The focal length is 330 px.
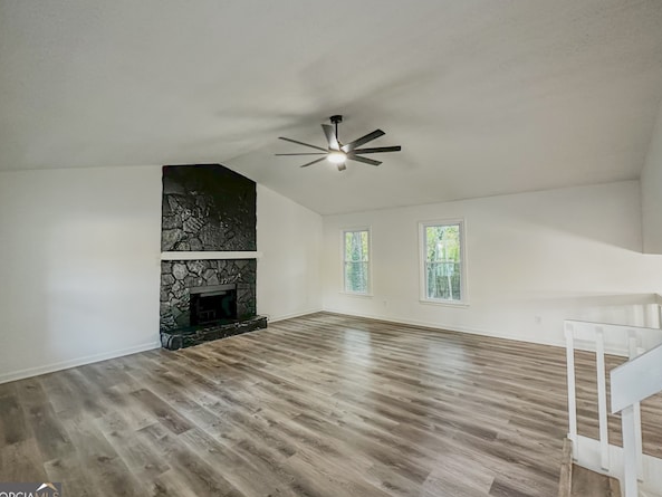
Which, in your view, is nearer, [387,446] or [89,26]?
[89,26]

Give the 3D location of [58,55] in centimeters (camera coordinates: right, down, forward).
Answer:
(-157, -111, 190)

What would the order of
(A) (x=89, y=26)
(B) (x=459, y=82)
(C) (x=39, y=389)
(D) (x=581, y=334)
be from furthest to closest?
(C) (x=39, y=389)
(B) (x=459, y=82)
(D) (x=581, y=334)
(A) (x=89, y=26)

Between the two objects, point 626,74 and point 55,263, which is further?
point 55,263

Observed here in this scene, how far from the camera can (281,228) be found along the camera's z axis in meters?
7.26

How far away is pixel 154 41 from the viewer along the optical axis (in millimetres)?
1932

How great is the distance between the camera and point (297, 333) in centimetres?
599

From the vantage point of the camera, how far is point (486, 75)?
276 centimetres

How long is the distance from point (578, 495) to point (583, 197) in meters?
4.16

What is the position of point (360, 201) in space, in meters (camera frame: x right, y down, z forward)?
(0.61, -0.97, 6.74)

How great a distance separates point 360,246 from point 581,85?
16.8 ft

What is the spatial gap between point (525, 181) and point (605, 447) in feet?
12.2

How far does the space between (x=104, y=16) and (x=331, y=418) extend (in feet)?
10.5

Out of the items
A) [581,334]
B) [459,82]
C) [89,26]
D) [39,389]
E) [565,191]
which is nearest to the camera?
[89,26]

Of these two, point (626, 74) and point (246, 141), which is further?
point (246, 141)

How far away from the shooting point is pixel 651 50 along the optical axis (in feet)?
7.74

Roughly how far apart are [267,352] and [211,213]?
8.99 feet

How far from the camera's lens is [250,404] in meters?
3.25

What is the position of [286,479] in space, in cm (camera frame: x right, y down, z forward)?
(-29, 153, 222)

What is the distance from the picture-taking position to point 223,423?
115 inches

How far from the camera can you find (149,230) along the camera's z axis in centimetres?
523

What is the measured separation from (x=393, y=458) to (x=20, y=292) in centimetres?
459

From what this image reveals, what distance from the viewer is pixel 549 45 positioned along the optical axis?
2.35m
